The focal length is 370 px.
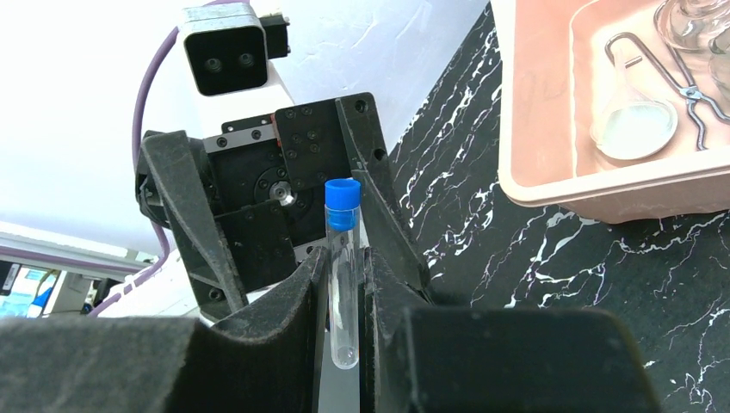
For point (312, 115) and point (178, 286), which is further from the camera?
point (178, 286)

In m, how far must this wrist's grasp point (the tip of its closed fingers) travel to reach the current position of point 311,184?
0.083

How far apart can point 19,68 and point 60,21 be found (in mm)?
86

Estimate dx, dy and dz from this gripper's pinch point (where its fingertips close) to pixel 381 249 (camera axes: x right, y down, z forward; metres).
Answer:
(0.017, 0.004, 0.050)

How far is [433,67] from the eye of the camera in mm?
676

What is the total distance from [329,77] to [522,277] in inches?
17.61

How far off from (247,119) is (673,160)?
0.812 feet

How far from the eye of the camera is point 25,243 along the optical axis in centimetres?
58.9

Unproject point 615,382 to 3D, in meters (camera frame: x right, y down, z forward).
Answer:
(0.021, 0.014, 0.031)

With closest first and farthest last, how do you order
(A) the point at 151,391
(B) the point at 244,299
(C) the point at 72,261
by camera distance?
1. (A) the point at 151,391
2. (B) the point at 244,299
3. (C) the point at 72,261

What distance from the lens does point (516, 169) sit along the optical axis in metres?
0.306

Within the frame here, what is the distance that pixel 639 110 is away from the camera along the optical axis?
350 millimetres

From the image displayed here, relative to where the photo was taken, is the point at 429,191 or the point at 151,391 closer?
the point at 151,391

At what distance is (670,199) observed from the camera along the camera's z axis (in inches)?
10.55

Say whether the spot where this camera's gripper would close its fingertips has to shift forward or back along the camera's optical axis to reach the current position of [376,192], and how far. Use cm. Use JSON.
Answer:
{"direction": "forward", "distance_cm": 5.2}

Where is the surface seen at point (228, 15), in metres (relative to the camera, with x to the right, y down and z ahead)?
(-0.072, -0.102, 0.194)

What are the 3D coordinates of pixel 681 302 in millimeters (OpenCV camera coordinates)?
(260, 76, 304)

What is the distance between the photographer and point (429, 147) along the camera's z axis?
2.046 feet

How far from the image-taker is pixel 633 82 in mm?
387

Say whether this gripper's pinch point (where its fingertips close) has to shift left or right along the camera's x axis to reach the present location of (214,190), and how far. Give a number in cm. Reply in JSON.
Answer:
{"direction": "left", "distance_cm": 7.5}

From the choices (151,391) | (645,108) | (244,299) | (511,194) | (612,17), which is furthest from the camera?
(612,17)

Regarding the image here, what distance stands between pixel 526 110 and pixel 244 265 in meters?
0.276

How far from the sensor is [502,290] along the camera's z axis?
43.6 cm

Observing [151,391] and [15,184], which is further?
[15,184]

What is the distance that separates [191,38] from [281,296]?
0.513ft

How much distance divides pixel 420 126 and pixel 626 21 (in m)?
0.323

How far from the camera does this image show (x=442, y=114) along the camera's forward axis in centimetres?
62.3
